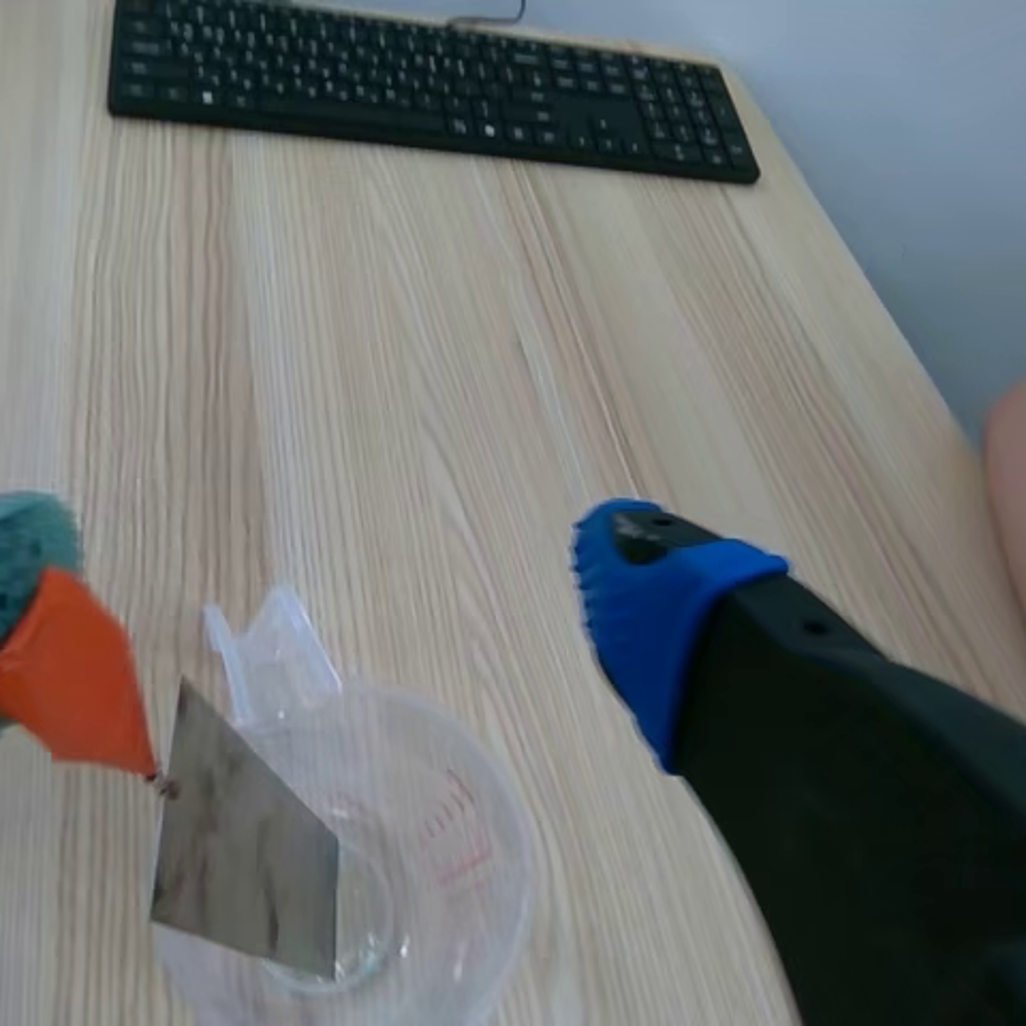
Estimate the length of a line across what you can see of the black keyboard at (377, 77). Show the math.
Real size ≈ 41.0 cm
Edge pixels: (110, 49), (737, 117)
Size in pixels = √((737 - 110)² + (117 - 49)²) = 631 px
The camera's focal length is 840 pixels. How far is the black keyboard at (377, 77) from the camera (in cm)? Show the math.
Depth = focal length × real size / size in pixels = 840 × 41.0 / 631 = 54.6 cm
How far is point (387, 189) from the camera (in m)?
0.48
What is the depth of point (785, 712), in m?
0.09
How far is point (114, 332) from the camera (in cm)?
38.4
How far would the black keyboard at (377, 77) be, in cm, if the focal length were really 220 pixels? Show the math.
Depth = focal length × real size / size in pixels = 220 × 41.0 / 631 = 14.3 cm
